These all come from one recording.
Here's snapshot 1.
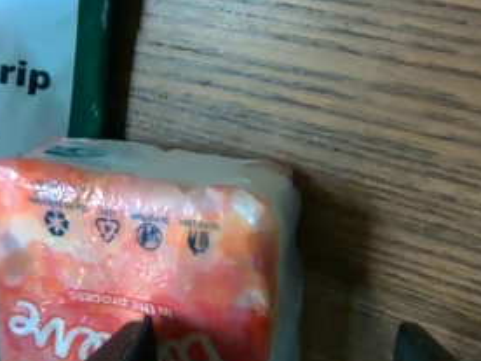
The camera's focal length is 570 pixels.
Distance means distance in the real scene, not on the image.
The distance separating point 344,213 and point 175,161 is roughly 3 cm.
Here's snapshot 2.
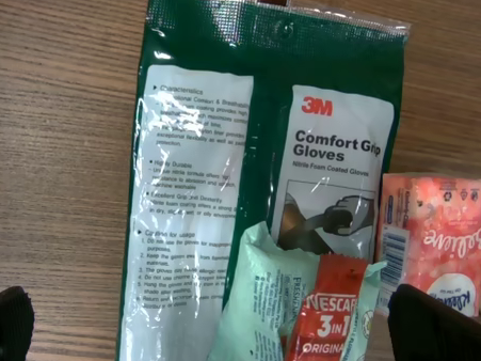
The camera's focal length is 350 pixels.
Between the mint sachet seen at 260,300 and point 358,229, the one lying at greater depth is point 358,229.
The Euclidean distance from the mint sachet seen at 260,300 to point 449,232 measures 10 cm.
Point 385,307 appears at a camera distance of 18 cm.
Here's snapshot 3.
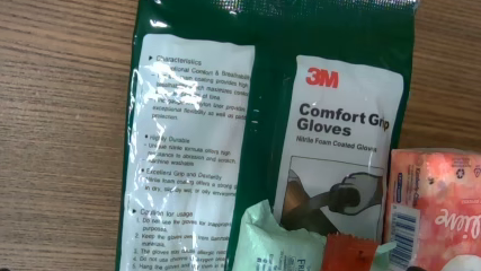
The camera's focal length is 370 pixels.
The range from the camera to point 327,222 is 18 cm.
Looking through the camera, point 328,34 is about 19 cm away.
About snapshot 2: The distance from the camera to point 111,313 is 17 cm.
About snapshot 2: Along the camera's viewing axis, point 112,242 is 17 cm out.
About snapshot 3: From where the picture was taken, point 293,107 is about 17 cm away.
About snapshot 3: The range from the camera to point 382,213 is 18 cm.
